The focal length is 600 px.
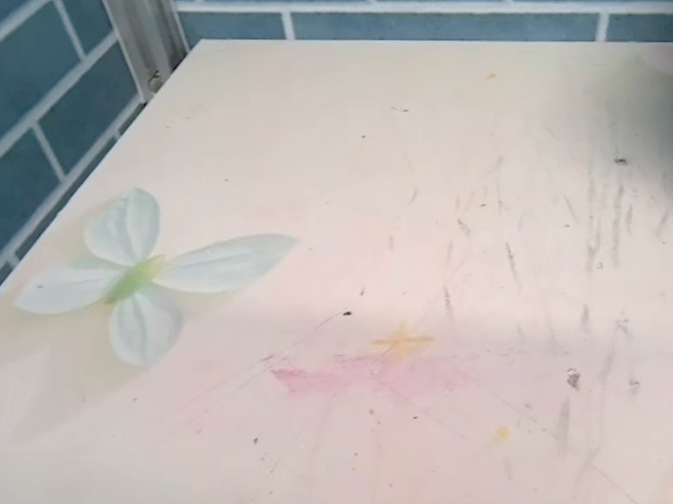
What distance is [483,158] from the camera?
29.8 centimetres

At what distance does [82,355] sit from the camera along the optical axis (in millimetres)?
248

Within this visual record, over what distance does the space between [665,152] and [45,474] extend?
28.7 centimetres

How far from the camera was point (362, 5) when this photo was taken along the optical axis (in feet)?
1.345

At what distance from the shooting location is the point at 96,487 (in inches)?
7.96

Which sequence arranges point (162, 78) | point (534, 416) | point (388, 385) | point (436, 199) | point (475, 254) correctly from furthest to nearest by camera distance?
1. point (162, 78)
2. point (436, 199)
3. point (475, 254)
4. point (388, 385)
5. point (534, 416)

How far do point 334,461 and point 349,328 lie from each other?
5.5cm

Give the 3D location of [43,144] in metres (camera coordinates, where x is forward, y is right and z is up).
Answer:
(0.411, -0.170, 0.056)

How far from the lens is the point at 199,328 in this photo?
0.247 m

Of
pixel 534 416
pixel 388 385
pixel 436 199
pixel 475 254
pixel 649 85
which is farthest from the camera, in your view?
pixel 649 85

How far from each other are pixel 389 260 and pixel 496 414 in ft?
0.280

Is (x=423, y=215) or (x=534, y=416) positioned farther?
(x=423, y=215)

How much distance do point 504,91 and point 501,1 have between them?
2.93 inches

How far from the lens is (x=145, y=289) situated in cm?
26.9

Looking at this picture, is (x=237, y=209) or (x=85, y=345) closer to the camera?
(x=85, y=345)

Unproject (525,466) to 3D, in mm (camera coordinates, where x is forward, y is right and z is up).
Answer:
(175, 60, -63)

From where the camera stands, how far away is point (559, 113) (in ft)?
1.041

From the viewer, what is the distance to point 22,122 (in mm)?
398

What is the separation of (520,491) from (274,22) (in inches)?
13.51

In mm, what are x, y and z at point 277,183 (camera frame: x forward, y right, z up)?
(311, -26, 28)

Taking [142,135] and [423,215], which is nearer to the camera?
[423,215]

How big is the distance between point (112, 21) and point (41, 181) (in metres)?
0.117

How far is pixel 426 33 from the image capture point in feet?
1.343
